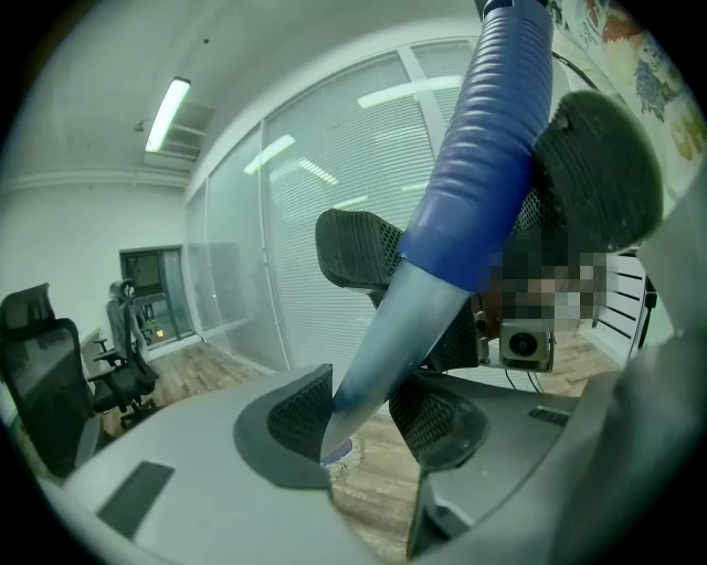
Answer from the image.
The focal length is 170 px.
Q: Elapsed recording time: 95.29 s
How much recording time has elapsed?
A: The elapsed recording time is 95.29 seconds.
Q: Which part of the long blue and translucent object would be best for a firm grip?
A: The ribbed blue section
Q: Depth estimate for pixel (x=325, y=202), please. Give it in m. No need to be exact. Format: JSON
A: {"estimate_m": 0.9}
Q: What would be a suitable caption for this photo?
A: A gripper holds a long object with a ribbed blue handle in a room with glass partitions.
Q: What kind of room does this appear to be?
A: An office
